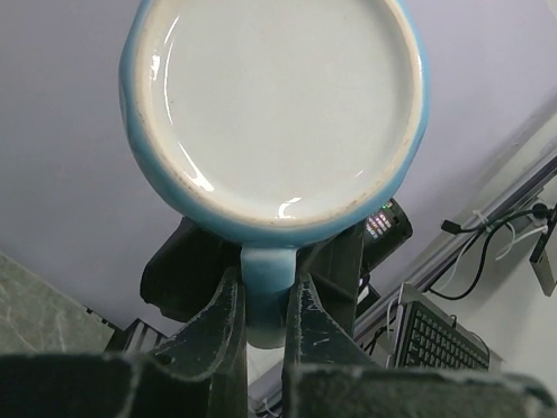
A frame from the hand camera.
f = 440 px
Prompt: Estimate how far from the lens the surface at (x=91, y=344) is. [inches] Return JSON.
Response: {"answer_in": 26.0}

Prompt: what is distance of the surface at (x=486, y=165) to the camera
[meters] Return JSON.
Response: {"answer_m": 0.780}

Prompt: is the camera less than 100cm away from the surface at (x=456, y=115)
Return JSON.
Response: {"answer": true}

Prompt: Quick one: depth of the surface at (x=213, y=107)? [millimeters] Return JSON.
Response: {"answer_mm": 110}

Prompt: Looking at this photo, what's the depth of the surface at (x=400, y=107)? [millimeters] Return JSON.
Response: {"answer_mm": 114}

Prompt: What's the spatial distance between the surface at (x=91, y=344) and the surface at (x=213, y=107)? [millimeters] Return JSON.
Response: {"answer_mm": 652}

